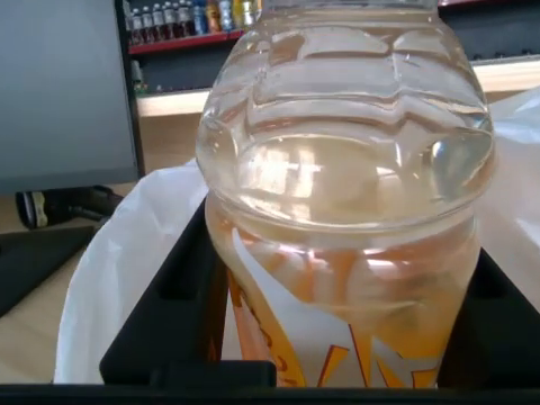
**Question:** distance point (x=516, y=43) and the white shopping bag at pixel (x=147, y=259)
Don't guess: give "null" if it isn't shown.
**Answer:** Roughly 1827 mm

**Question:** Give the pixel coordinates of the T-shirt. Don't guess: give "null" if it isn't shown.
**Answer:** null

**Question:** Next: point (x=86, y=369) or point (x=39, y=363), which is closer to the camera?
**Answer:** Point (x=86, y=369)

